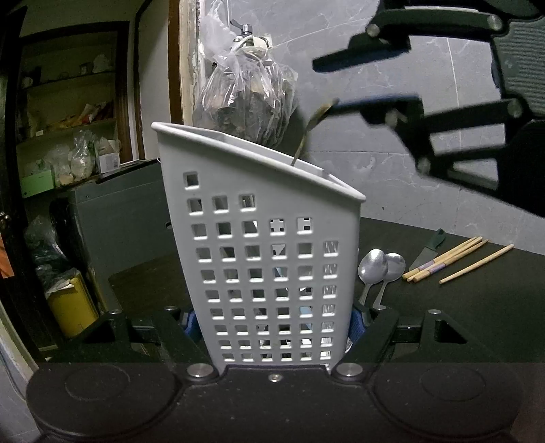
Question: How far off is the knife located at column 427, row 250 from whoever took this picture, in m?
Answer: 0.340 m

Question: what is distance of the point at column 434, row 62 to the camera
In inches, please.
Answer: 12.4 in

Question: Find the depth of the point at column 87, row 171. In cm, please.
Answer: 133.6 cm

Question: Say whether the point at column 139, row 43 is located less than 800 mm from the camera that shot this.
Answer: Nope

